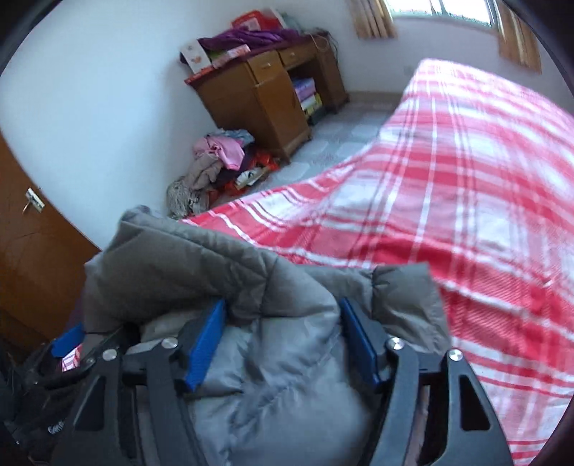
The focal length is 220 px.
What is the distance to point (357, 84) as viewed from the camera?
1.590m

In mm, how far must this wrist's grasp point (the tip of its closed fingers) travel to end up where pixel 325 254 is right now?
102

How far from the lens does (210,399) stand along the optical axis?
0.260 ft

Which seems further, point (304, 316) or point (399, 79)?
point (399, 79)

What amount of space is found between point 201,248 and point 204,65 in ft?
5.235

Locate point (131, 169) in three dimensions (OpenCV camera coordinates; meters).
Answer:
(-0.989, -0.499, 1.164)

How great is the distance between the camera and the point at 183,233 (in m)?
0.109

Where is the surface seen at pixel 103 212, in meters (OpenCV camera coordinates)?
(-1.156, -0.207, 1.086)

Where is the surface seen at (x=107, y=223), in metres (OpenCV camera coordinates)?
(-1.150, -0.140, 1.136)

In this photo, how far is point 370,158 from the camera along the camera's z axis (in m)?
0.277

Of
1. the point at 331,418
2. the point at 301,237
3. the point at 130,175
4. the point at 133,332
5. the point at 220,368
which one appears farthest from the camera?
the point at 130,175

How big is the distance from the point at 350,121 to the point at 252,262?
1.849m

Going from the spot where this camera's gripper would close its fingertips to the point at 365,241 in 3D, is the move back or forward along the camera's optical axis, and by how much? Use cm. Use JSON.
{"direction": "forward", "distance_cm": 7.3}

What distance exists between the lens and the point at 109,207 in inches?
43.98

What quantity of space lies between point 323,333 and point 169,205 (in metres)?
1.657

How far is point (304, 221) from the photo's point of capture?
10.54 inches

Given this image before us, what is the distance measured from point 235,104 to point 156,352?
152.2cm

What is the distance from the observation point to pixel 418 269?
4.73 inches

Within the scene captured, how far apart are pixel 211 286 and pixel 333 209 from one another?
7.01 inches

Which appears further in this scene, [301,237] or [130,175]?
[130,175]

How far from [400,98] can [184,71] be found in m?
1.800

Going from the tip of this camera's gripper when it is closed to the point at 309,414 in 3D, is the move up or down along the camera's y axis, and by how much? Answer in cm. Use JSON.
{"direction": "down", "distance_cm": 3.4}

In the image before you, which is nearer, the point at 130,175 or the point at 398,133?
the point at 398,133

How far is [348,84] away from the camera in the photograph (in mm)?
1651

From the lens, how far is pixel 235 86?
1.084 meters

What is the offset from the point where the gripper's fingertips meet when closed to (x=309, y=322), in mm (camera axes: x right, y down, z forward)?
(13, 2, -27)

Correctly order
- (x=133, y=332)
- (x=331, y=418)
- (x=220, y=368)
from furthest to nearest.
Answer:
(x=133, y=332), (x=220, y=368), (x=331, y=418)
